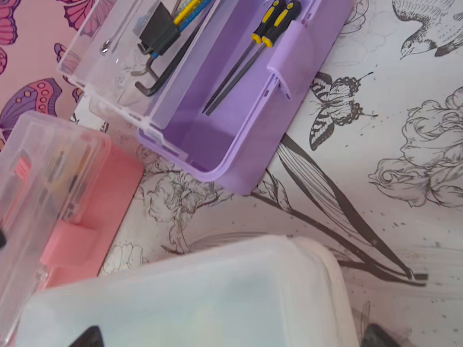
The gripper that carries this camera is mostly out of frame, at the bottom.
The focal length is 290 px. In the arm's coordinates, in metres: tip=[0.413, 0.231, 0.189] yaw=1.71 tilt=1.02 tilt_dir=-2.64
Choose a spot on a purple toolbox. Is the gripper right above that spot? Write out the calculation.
Purple toolbox: at (227, 125)
Spot straight below the gripper: (344, 338)
Gap right in the image ≈ -0.110 m
Gap up in the image ≈ 0.232 m
Image right, in the arm's axes = (cos(yaw), sin(yaw)) = (cos(1.71), sin(1.71)) = (-0.139, 0.990)
Image up, in the arm's axes = (-sin(yaw), cos(yaw)) = (-0.990, -0.139)
Move = gap right × image right + gap up × image up = -0.110 × (-0.139, 0.990) + 0.232 × (-0.990, -0.139) = (-0.214, -0.141) m
New position = tip + move = (0.413, 0.231) + (-0.214, -0.141) = (0.199, 0.090) m
Length of the move = √((-0.214)² + (-0.141)²) = 0.256 m
Lined up (within 0.02 m)? 0.256 ≥ 0.02, so no
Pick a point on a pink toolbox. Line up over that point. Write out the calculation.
Pink toolbox: at (101, 187)
Spot straight below the gripper: (344, 338)
Gap right in the image ≈ -0.263 m
Gap up in the image ≈ 0.160 m
Image right, in the arm's axes = (cos(yaw), sin(yaw)) = (cos(1.71), sin(1.71)) = (-0.139, 0.990)
Image up, in the arm's axes = (-sin(yaw), cos(yaw)) = (-0.990, -0.139)
Move = gap right × image right + gap up × image up = -0.263 × (-0.139, 0.990) + 0.160 × (-0.990, -0.139) = (-0.122, -0.283) m
New position = tip + move = (0.413, 0.231) + (-0.122, -0.283) = (0.291, -0.052) m
Length of the move = √((-0.122)² + (-0.283)²) = 0.308 m
Lined up before the move (within 0.02 m)? 0.308 ≥ 0.02, so no
